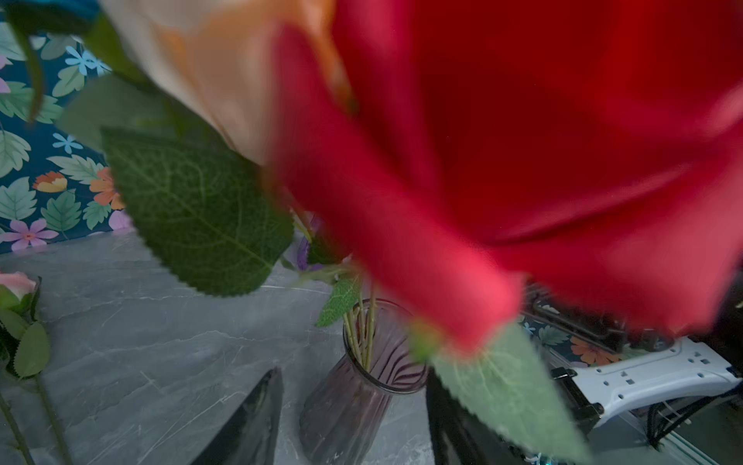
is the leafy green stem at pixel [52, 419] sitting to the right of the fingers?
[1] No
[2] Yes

1

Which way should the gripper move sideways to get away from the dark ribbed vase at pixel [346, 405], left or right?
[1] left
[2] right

2

